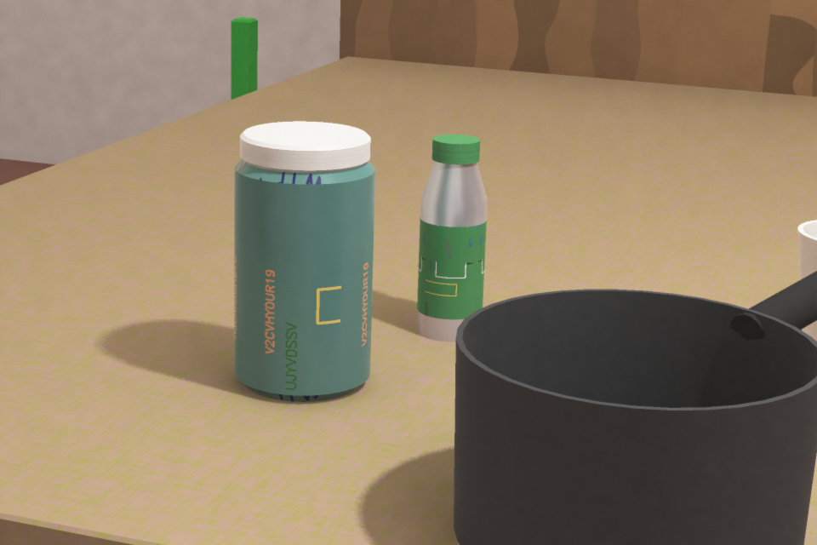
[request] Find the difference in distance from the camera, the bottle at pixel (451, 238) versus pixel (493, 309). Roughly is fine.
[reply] Roughly 22cm.
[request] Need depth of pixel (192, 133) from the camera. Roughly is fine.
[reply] Roughly 164cm.
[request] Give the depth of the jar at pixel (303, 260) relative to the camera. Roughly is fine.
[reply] Roughly 89cm.
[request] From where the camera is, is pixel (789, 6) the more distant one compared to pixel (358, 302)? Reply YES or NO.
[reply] YES.
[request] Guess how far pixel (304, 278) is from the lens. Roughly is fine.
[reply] Roughly 90cm.
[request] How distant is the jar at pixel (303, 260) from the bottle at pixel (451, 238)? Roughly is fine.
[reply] Roughly 15cm.
